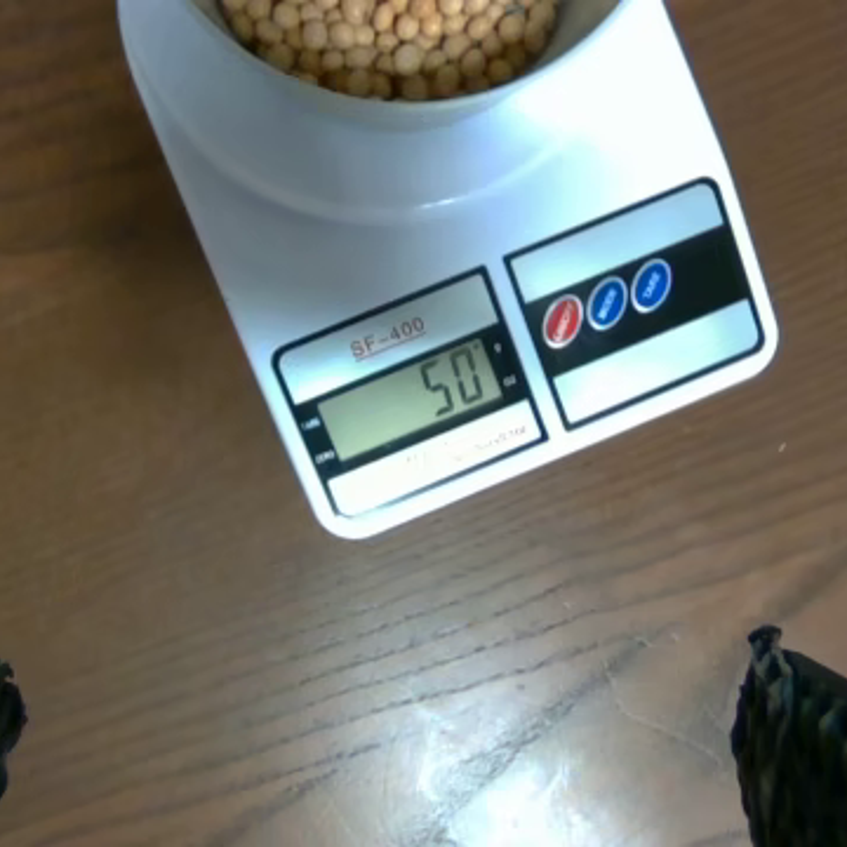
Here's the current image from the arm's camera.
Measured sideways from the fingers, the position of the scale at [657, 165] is 8.2 centimeters right.
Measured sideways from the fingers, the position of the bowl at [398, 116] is 0.5 centimeters right.
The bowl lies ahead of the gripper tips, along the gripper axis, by 12.5 centimeters.
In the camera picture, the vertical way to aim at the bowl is up.
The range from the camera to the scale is 22.3 centimeters.
